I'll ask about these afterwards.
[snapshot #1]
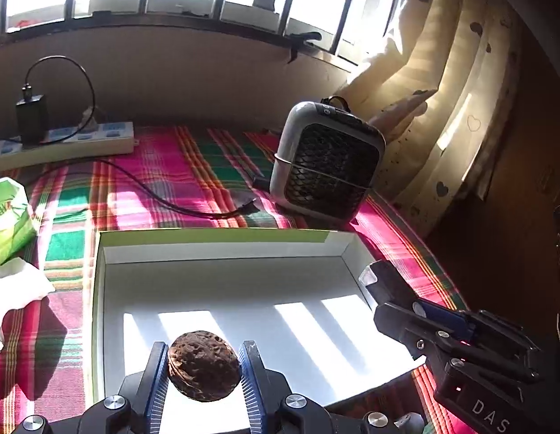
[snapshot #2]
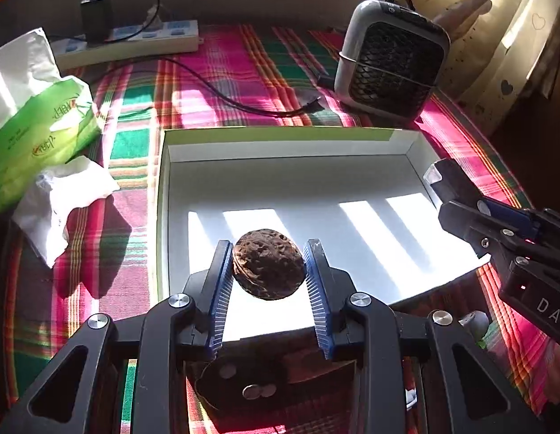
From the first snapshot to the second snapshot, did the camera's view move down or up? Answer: down
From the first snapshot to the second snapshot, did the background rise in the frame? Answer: yes
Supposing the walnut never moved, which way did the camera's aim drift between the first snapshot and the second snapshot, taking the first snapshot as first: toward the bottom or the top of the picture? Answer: the bottom
